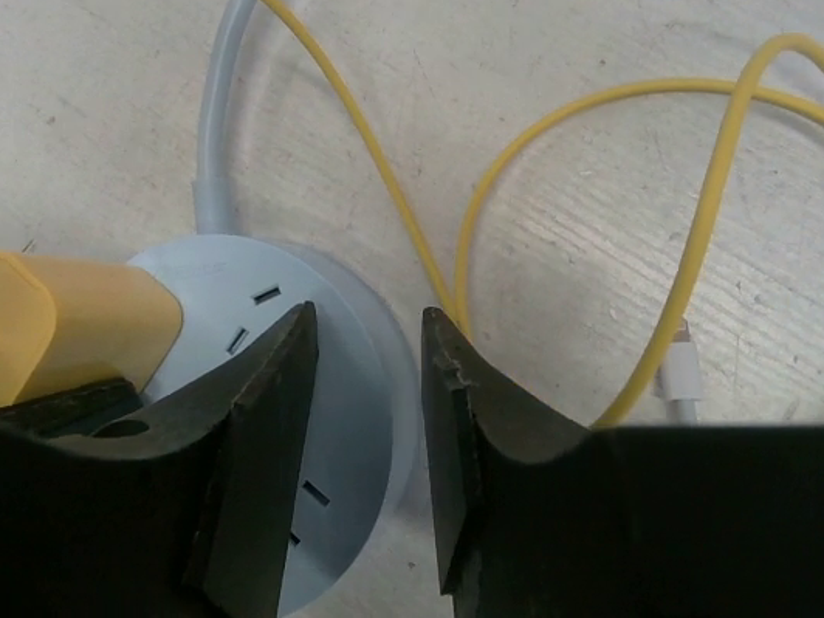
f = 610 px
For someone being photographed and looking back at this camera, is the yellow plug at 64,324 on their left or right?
Right.
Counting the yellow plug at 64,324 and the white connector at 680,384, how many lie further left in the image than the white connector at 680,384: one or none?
One.
